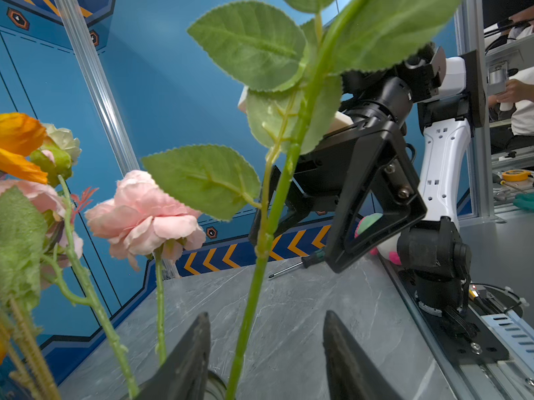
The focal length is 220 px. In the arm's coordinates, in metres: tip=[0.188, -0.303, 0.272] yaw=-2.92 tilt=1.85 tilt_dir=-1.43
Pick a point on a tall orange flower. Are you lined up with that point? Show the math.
Tall orange flower: pixel (5, 139)
Where the gripper would land if lowered vertically: (265, 325)
Offset right in the image ≈ -0.147 m
Offset up in the image ≈ 0.072 m
Image right, in the arm's axes = (cos(yaw), sin(yaw)) = (cos(-2.92), sin(-2.92)) = (-0.976, -0.220)
Image up, in the arm's axes = (-sin(yaw), cos(yaw)) = (0.220, -0.976)
Move = offset right * image right + offset up * image up = -0.147 * (-0.976, -0.220) + 0.072 * (0.220, -0.976) = (0.159, -0.038) m
Goal = tip + move = (0.188, -0.303) + (0.159, -0.038) = (0.347, -0.341) m
Length of the move = sqrt(0.159^2 + (-0.038)^2) = 0.163 m
Lined up (within 0.02 m)? 0.163 >= 0.02, so no
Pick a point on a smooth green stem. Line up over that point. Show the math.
Smooth green stem: pixel (158, 250)
Where the gripper would land if lowered vertically: (265, 325)
Offset right in the image ≈ -0.074 m
Offset up in the image ≈ 0.071 m
Image right, in the arm's axes = (cos(yaw), sin(yaw)) = (cos(-2.92), sin(-2.92)) = (-0.976, -0.220)
Image up, in the arm's axes = (-sin(yaw), cos(yaw)) = (0.220, -0.976)
Move = offset right * image right + offset up * image up = -0.074 * (-0.976, -0.220) + 0.071 * (0.220, -0.976) = (0.088, -0.053) m
Goal = tip + move = (0.188, -0.303) + (0.088, -0.053) = (0.276, -0.356) m
Length of the move = sqrt(0.088^2 + (-0.053)^2) = 0.103 m
Already lined up (within 0.02 m)? 0.103 >= 0.02, so no
